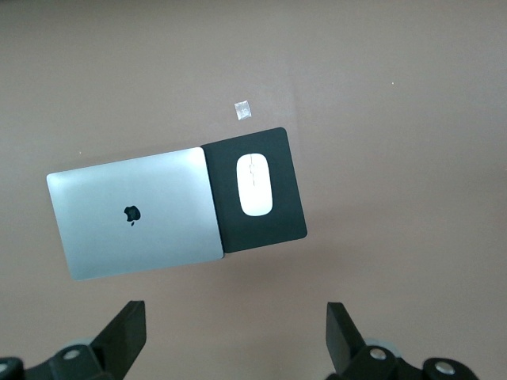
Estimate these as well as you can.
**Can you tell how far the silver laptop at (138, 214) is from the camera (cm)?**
56.2cm

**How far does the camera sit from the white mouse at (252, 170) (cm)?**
55.5cm

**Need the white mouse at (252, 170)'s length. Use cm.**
11.4cm

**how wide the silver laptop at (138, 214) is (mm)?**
204mm

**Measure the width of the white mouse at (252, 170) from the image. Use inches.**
2.3in

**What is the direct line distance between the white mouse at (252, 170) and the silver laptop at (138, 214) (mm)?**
224mm

